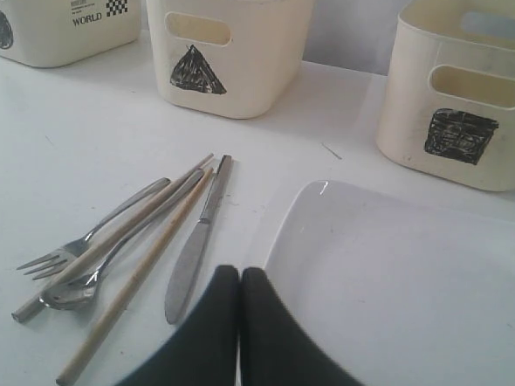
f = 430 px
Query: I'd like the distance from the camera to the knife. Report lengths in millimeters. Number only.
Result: 351
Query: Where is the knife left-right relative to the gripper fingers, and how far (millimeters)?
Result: 40 to the left
